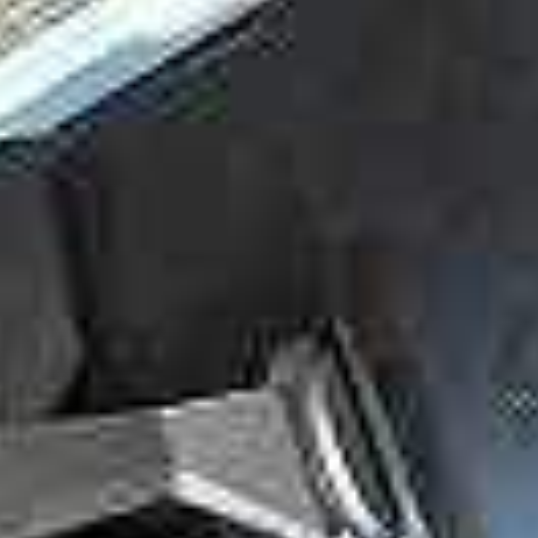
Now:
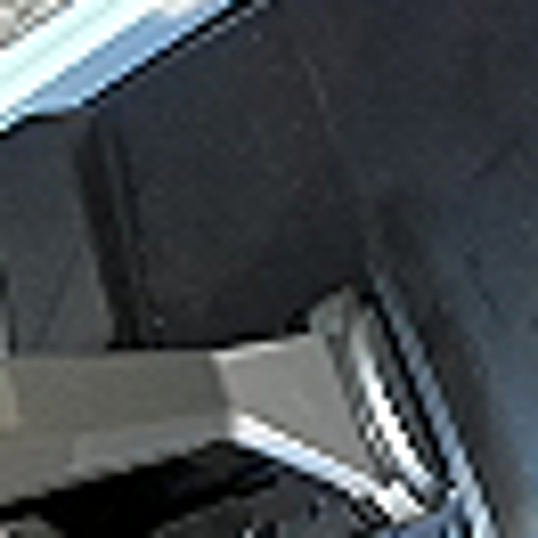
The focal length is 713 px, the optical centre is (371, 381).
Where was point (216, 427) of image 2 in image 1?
[159, 485]
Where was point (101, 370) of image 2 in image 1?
[44, 438]
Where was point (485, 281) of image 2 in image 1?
[445, 330]
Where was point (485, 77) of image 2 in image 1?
[453, 129]
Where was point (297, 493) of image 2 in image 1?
out of view
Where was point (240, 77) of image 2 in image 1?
[215, 113]
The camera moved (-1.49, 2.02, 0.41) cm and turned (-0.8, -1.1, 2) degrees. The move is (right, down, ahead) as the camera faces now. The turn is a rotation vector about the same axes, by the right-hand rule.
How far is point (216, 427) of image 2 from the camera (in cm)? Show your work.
Match in image 1: (159, 485)
Lens distortion: small
Without the rotation = (159, 485) rotated by (0.8, 1.1, -2) degrees = (178, 481)
Disparity in y = 481 - 427 = 54 px
Pixels from centre = 481 - 381 = 100 px
Depth = (focal length * move down - pixels from centre * move ahead) / disparity = (713 * 2.02 - 100 * 0.41) / 54 = (1440.26 - 41) / 54 = 1399.26 / 54 = 25.9 cm
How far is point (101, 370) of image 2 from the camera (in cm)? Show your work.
Match in image 1: (44, 438)
Lens distortion: small
Without the rotation = (44, 438) rotated by (0.8, 1.1, -2) degrees = (63, 439)
Disparity in y = 439 - 370 = 69 px
Pixels from centre = 439 - 381 = 58 px
Depth = (focal length * move down - pixels from centre * move ahead) / disparity = (713 * 2.02 - 58 * 0.41) / 69 = (1440.26 - 23.78) / 69 = 1416.48 / 69 = 20.5 cm
